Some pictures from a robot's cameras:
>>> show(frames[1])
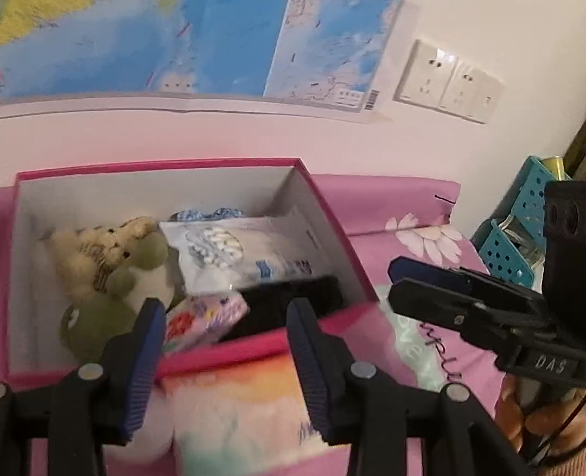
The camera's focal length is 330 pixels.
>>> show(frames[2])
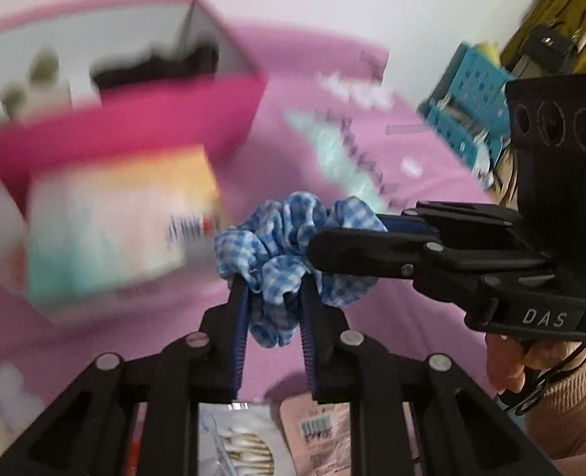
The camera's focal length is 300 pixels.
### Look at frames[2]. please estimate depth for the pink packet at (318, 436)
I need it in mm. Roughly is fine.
149 mm.

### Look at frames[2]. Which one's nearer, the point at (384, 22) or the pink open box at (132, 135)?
The pink open box at (132, 135).

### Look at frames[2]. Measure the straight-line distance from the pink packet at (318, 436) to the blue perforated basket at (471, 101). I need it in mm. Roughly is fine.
845 mm.

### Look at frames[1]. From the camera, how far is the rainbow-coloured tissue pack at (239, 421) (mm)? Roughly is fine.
201 mm.

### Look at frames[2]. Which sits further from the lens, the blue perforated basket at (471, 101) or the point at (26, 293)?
The blue perforated basket at (471, 101).

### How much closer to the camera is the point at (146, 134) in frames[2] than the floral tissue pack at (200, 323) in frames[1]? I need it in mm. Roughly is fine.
66 mm.

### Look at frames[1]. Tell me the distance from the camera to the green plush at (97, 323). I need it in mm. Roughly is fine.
208 mm.

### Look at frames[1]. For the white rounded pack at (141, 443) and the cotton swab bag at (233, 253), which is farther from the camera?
The cotton swab bag.

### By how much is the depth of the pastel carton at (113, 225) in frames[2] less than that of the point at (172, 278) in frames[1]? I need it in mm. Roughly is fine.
124 mm.

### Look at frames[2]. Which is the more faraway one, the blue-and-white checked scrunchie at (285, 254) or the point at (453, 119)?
The point at (453, 119).

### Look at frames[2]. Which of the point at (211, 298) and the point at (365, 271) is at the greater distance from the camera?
The point at (211, 298).

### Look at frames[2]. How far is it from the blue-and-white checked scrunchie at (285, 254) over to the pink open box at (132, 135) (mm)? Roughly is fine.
126 mm.

